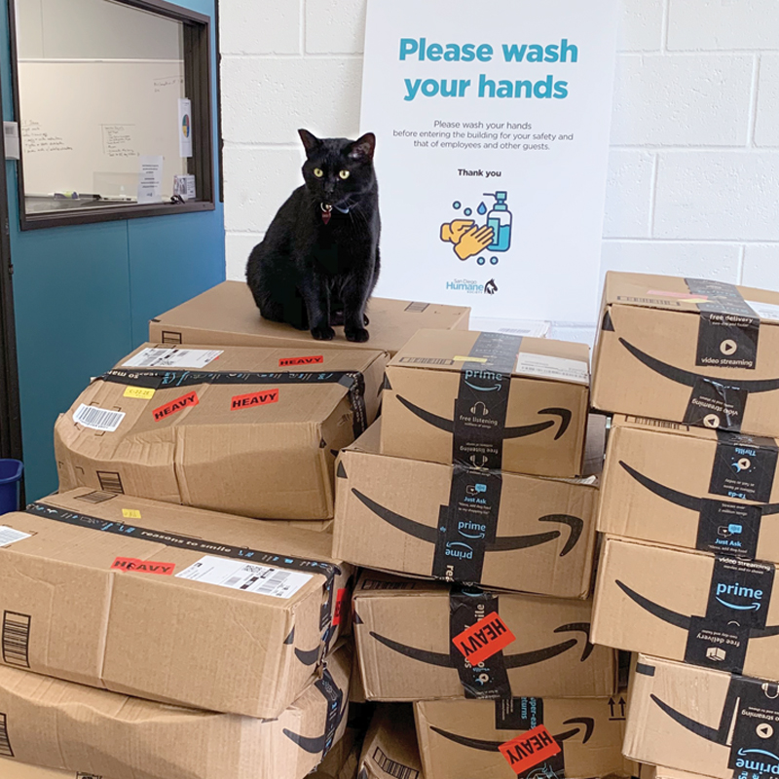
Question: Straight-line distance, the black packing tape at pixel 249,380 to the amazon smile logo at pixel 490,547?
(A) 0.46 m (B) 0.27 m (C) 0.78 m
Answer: (A)

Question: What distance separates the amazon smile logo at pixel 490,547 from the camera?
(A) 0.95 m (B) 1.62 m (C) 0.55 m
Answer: (B)

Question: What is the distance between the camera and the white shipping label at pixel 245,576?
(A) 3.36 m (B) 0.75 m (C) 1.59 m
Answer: (C)

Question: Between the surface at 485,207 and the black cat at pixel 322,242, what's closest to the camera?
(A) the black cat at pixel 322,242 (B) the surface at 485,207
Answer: (A)

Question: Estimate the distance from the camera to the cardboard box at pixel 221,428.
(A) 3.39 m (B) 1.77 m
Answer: (B)

